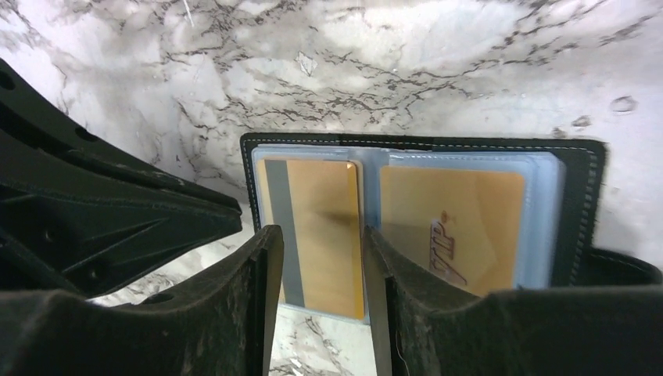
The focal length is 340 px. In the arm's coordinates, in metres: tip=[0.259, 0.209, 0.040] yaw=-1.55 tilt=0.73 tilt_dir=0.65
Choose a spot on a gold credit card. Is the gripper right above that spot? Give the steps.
Gold credit card: pixel (449, 209)
Spot straight below the gripper: (337, 221)
Offset right in the image ≈ 0.051 m
Offset up in the image ≈ 0.014 m
Image right, in the arm's axes = (cos(yaw), sin(yaw)) = (cos(-1.55), sin(-1.55)) = (0.021, -1.000)
Image up, in the arm's axes = (-sin(yaw), cos(yaw)) = (1.000, 0.021)
Move = offset right * image right + offset up * image up = 0.051 * (0.021, -1.000) + 0.014 * (1.000, 0.021) = (0.015, -0.051) m
Target = tip + move = (0.259, 0.209) + (0.015, -0.051) = (0.274, 0.158) m
Distance to move = sqrt(0.015^2 + (-0.051)^2) = 0.053 m
Lined up (within 0.02 m)? 0.053 >= 0.02, so no
